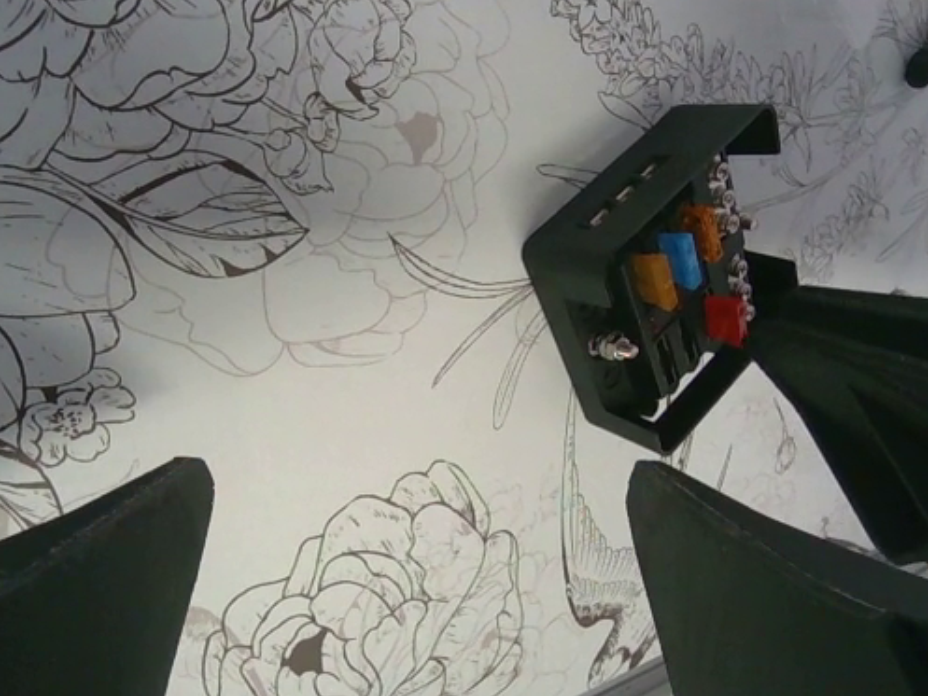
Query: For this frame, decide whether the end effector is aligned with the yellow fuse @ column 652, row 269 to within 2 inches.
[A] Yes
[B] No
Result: B
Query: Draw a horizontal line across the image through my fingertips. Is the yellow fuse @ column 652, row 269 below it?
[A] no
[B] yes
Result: A
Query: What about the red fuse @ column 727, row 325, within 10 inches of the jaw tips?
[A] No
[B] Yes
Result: B
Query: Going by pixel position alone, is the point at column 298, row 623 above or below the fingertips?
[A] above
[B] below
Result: B
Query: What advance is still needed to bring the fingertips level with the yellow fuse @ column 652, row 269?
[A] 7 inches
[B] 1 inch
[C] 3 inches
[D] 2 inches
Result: C
